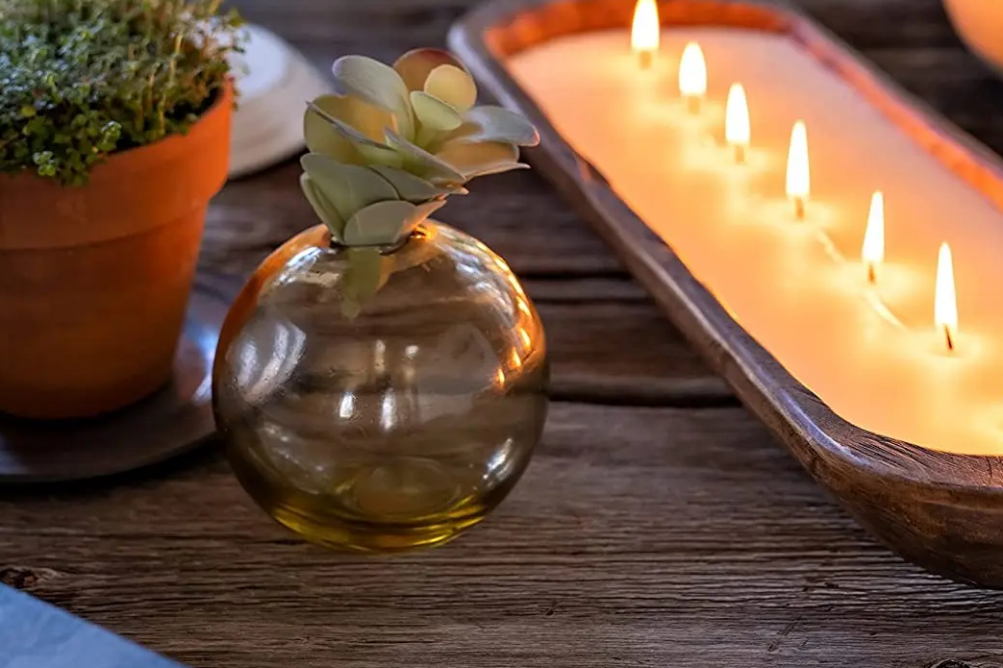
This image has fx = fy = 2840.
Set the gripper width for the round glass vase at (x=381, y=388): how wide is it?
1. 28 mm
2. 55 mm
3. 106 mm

3. 106 mm

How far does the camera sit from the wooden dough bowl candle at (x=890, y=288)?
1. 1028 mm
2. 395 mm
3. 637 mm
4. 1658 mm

1. 1028 mm

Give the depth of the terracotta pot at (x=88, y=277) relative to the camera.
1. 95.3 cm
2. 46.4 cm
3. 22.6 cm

1. 95.3 cm

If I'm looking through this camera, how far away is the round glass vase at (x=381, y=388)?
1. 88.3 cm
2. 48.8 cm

1. 88.3 cm

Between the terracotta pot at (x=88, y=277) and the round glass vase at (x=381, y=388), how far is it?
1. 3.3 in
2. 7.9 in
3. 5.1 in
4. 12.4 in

3. 5.1 in

